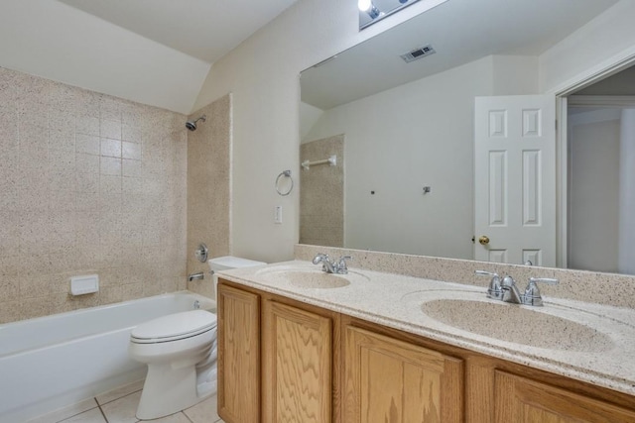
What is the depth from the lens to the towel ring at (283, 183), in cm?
182.2
